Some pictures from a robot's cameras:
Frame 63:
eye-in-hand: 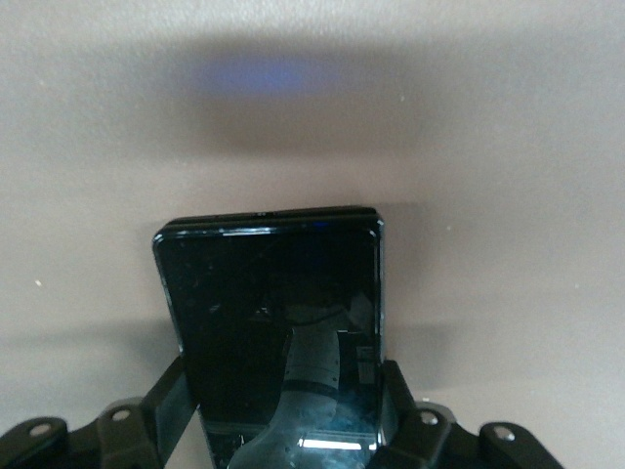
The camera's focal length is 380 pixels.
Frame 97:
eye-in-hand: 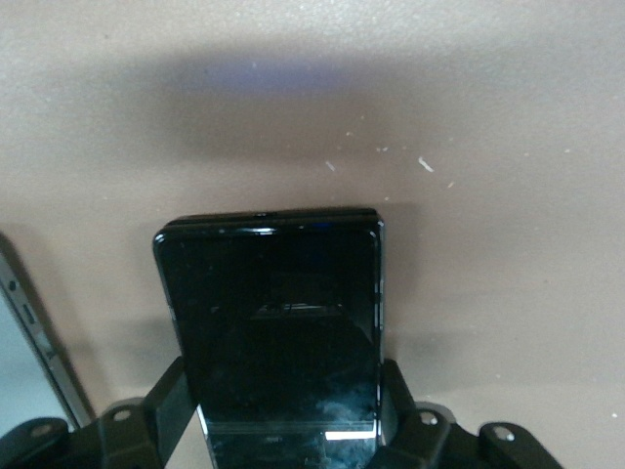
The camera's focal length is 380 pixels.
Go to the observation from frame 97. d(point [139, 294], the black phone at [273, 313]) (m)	0.053
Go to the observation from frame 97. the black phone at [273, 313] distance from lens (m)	0.124
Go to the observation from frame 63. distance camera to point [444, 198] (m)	0.119
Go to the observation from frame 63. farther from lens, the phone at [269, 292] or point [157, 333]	point [157, 333]
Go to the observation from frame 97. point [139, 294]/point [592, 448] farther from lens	point [592, 448]
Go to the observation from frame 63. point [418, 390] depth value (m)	0.154
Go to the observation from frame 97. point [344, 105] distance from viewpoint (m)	0.108
